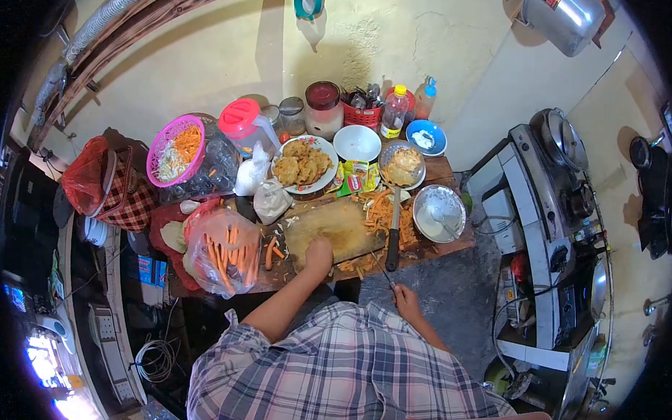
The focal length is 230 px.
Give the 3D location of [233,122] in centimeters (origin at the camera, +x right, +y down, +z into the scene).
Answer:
(-29.2, -24.5, 55.3)

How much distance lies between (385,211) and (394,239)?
151 millimetres

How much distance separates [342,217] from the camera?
0.680 m

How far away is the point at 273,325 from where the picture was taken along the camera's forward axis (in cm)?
40.4

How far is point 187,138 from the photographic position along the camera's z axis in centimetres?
62.9

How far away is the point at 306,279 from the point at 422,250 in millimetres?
377

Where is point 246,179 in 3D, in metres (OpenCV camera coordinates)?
(-0.265, -0.088, 0.620)

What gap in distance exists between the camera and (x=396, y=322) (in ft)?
1.270

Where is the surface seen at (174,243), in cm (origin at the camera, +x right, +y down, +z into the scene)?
(-55.6, 12.1, 62.2)

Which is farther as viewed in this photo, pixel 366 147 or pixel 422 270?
pixel 422 270

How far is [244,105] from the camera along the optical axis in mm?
556

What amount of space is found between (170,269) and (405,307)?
80.8cm

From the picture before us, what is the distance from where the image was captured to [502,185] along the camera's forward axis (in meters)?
1.268

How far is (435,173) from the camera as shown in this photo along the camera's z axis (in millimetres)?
748

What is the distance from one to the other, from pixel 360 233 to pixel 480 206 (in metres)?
1.447

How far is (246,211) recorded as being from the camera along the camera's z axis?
667 millimetres

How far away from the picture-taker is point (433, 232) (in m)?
0.669

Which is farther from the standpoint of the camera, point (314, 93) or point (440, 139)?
point (440, 139)

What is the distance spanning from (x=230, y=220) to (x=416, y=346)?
618 millimetres

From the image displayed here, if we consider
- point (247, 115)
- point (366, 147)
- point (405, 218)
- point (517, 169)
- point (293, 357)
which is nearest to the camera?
point (293, 357)

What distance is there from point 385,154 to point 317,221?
12.18 inches

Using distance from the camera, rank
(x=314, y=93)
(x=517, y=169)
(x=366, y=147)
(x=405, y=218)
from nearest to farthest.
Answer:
(x=314, y=93), (x=405, y=218), (x=366, y=147), (x=517, y=169)
